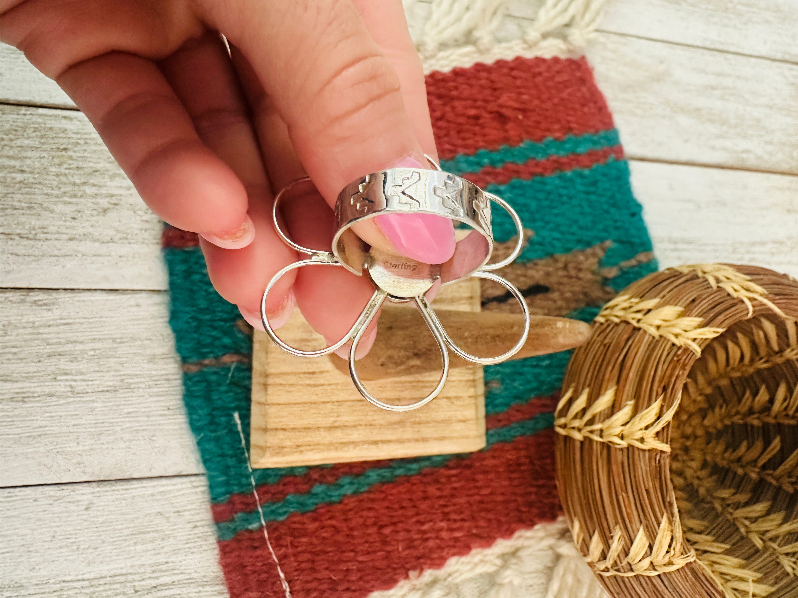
Length of the wooden block base?
62 millimetres

distance from camera to the wooden block base?
228 millimetres

